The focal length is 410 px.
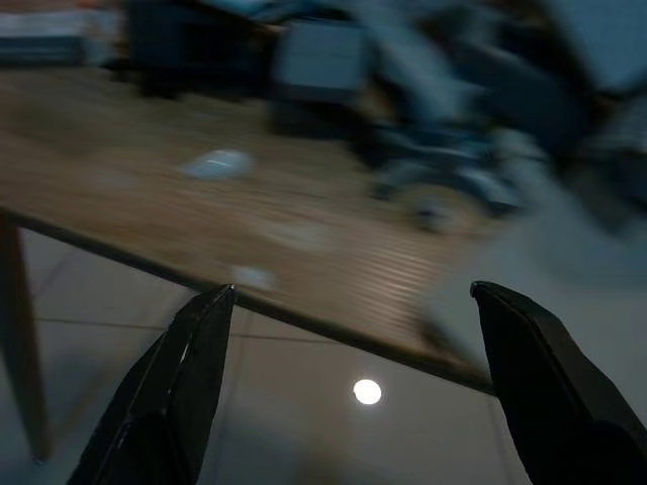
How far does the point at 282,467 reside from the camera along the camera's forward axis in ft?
2.55

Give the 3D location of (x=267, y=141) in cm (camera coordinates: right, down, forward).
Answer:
(-3.3, -5.5, 23.4)

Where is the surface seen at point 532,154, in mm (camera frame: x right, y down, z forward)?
(104, -42, 204)

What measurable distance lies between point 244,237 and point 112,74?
20.3cm

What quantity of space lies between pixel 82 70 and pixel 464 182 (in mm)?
273

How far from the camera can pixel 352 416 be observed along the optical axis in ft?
2.78

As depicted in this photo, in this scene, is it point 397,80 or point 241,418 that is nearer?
point 397,80

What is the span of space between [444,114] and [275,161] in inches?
3.58

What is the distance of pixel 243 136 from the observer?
0.23m

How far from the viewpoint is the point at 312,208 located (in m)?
0.19

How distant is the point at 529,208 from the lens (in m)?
0.19

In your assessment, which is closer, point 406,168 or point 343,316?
point 343,316

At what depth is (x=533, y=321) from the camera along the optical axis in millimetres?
82

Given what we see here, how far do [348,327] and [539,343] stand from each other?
7.0 centimetres

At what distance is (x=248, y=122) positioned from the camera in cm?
25.0

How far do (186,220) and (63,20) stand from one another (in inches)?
9.49

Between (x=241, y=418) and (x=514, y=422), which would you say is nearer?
(x=514, y=422)

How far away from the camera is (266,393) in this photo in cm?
86.4

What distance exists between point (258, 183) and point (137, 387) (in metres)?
0.14

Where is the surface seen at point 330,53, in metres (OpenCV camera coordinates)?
(0.003, -0.099, 0.218)

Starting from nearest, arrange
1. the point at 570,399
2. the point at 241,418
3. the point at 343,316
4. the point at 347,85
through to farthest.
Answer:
the point at 570,399
the point at 343,316
the point at 347,85
the point at 241,418

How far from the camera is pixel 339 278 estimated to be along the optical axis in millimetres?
156

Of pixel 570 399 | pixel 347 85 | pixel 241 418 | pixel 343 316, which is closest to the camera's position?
pixel 570 399
